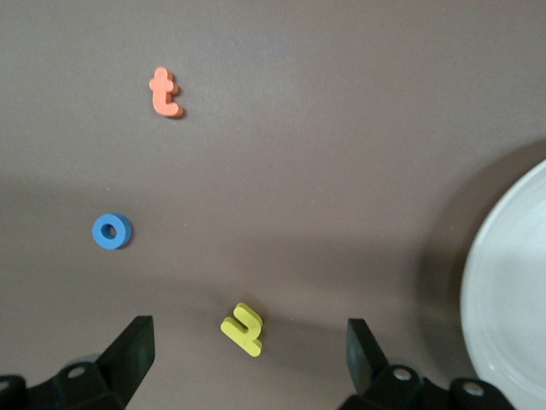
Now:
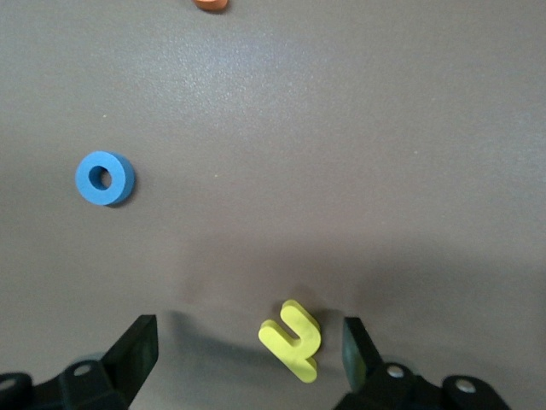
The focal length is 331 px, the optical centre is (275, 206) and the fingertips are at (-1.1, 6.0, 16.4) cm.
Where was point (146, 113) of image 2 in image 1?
[136, 186]
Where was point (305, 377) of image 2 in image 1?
[253, 353]
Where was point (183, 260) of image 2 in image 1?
[167, 282]
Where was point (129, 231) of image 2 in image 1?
[130, 264]
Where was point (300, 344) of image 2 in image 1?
[248, 332]
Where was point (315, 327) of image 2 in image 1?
[256, 320]
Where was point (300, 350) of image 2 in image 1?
[248, 335]
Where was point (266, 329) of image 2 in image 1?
[226, 323]
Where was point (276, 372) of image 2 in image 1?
[235, 351]
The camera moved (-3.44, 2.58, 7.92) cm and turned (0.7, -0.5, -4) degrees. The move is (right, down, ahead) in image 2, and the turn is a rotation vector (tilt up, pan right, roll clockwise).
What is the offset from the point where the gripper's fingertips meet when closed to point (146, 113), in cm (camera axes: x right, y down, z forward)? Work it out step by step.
Same point in image 1: (136, 186)
Lens distortion: small
With the camera's turn undone = (136, 186) rotated by (-0.7, 0.5, 4) degrees = (141, 181)
Parallax in y = 181 − 113 = 68 px
Pixels from centre = 181 − 206 = -25 px
Depth = (focal length × move down − pixels from centre × move ahead) / parallax = (331 × 2.58 − (-25) × 7.92) / 68 = (853.98 − (-198)) / 68 = 1051.98 / 68 = 15.5 cm
Right of the camera = (x − centre x) × depth / focal length = (146 − 275) × 15.5 / 331 = -6.0 cm
Down from the camera = (y − centre y) × depth / focal length = (113 − 206) × 15.5 / 331 = -4.4 cm
From the fingertips = (right, down, depth) − fingertips = (-6.0, -4.4, 15.5) − (-1.1, 6.0, 16.4) = (-4.9, -10.4, -0.9) cm
Between the fingers? no
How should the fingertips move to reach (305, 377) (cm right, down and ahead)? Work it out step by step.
Same point in image 1: (253, 353)
Lens distortion: small
With the camera's turn undone = (253, 353) rotated by (-0.7, 0.5, 4) degrees = (245, 356)
Parallax in x = 245 − 305 = -60 px
Pixels from centre = 245 − 275 = -30 px
Depth = (focal length × move right − pixels from centre × move ahead) / parallax = (331 × (-3.44) − (-30) × 7.92) / (-60) = (-1138.64 − (-237.6)) / (-60) = -901.04 / (-60) = 15.0 cm
Right of the camera = (x − centre x) × depth / focal length = (305 − 275) × 15.0 / 331 = 1.4 cm
Down from the camera = (y − centre y) × depth / focal length = (377 − 206) × 15.0 / 331 = 7.7 cm
From the fingertips = (right, down, depth) − fingertips = (1.4, 7.7, 15.0) − (-1.1, 6.0, 16.4) = (2.5, 1.7, -1.4) cm
Between the fingers? maybe
